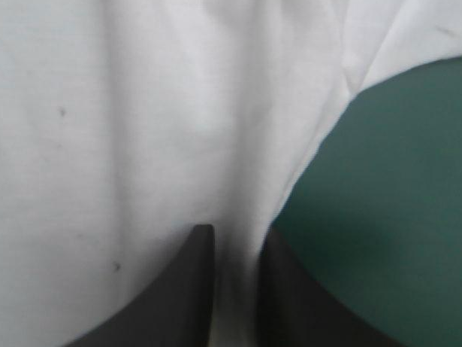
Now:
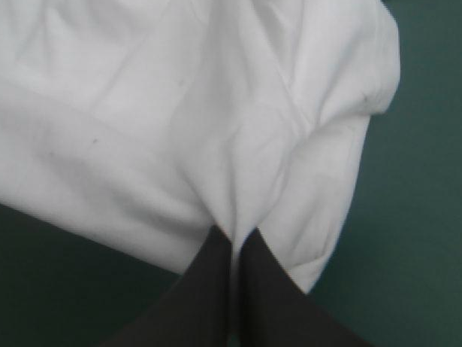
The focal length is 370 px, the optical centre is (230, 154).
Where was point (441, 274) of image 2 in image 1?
out of view
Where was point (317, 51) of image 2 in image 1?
out of view
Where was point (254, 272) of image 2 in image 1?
on the gripper
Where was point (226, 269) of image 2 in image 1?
on the gripper
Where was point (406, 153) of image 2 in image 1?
out of view
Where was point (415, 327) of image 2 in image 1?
out of view
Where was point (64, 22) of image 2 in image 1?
out of view
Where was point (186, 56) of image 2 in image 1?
out of view
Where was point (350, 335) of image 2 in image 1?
on the gripper
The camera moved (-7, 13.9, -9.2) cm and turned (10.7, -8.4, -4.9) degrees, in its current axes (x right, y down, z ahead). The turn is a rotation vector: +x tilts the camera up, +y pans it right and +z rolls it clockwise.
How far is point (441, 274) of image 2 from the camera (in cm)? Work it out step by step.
In image 1: out of view, so can't triangulate
Depth by eye ≈ 18.8 cm
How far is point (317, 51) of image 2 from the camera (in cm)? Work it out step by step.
In image 1: out of view, so can't triangulate
Depth by eye ≈ 17.7 cm
